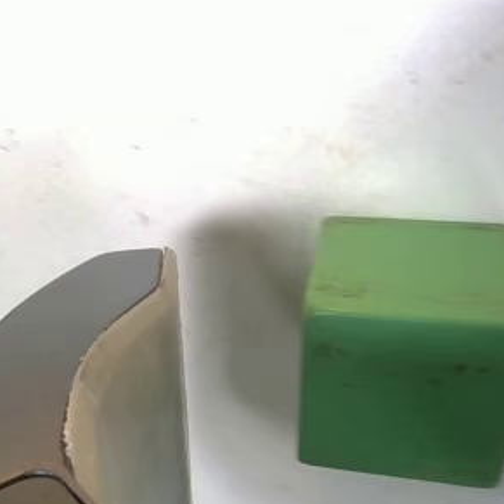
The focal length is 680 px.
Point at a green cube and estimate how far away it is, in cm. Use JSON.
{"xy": [421, 310], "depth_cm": 11.3}
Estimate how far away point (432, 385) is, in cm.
11.7
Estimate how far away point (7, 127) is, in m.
0.162
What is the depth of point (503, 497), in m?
0.185
